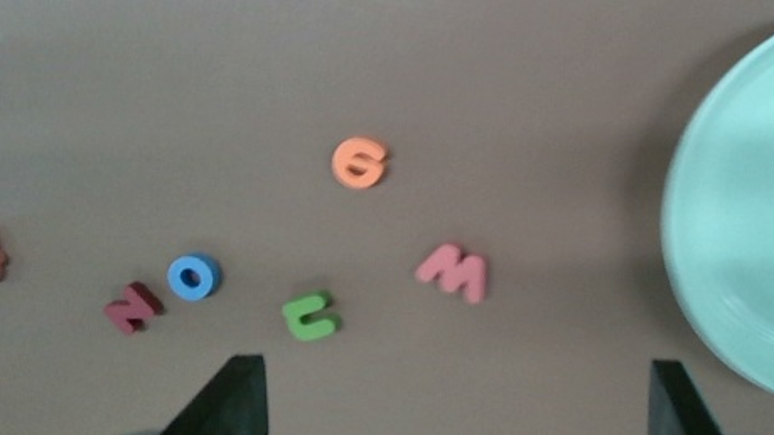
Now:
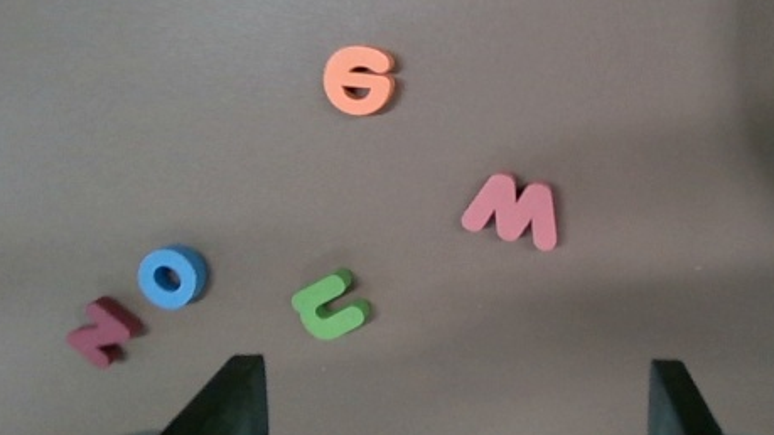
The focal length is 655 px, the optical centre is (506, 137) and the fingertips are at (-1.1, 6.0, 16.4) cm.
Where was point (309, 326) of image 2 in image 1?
[292, 329]
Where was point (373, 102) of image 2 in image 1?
[367, 179]
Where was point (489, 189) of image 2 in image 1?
[440, 253]
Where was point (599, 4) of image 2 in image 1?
[538, 138]
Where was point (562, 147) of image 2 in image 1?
[497, 233]
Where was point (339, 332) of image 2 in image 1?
[314, 337]
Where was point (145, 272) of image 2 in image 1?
[174, 270]
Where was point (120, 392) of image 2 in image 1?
[139, 354]
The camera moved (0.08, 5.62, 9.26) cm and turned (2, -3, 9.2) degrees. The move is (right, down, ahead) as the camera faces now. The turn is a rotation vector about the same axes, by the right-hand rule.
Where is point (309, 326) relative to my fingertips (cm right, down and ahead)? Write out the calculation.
In image 1: (292, 329)
Lens distortion: small
Corrected for the turn = (292, 329) rotated by (-2, 3, -9.2) degrees = (362, 380)
Disparity in y = 380 - 326 = 54 px
Pixels from centre = 380 - 137 = 243 px
Depth = (focal length * move down - pixels from centre * move ahead) / disparity = (655 * 5.62 - 243 * 9.26) / 54 = (3681.1 - 2250.18) / 54 = 1430.92 / 54 = 26.5 cm
Right of the camera = (x - centre x) * depth / focal length = (309 - 506) * 26.5 / 655 = -8.0 cm
Down from the camera = (y - centre y) * depth / focal length = (326 - 137) * 26.5 / 655 = 7.6 cm
From the fingertips = (right, down, depth) - fingertips = (-8.0, 7.6, 26.5) - (-1.1, 6.0, 16.4) = (-6.9, 1.6, 10.1) cm
Between the fingers? no
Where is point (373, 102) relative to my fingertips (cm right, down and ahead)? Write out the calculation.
In image 1: (367, 179)
Lens distortion: small
Corrected for the turn = (367, 179) rotated by (-2, 3, -9.2) degrees = (412, 220)
Disparity in y = 220 - 102 = 118 px
Pixels from centre = 220 - 137 = 83 px
Depth = (focal length * move down - pixels from centre * move ahead) / disparity = (655 * 5.62 - 83 * 9.26) / 118 = (3681.1 - 768.58) / 118 = 2912.52 / 118 = 24.7 cm
Right of the camera = (x - centre x) * depth / focal length = (373 - 506) * 24.7 / 655 = -5.0 cm
Down from the camera = (y - centre y) * depth / focal length = (102 - 137) * 24.7 / 655 = -1.3 cm
From the fingertips = (right, down, depth) - fingertips = (-5.0, -1.3, 24.7) - (-1.1, 6.0, 16.4) = (-3.9, -7.3, 8.3) cm
Between the fingers? no
